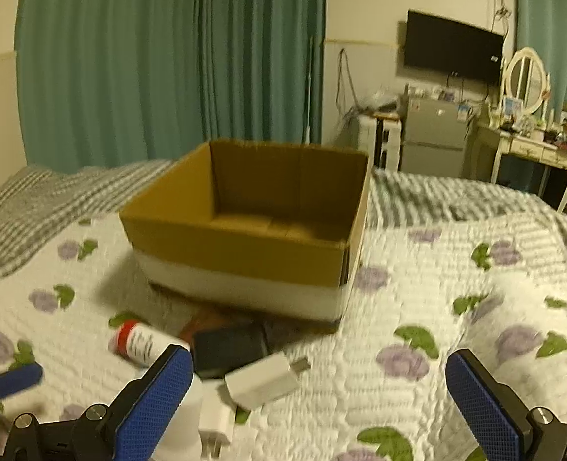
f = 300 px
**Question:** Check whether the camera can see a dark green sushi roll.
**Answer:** no

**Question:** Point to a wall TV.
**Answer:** (454, 47)

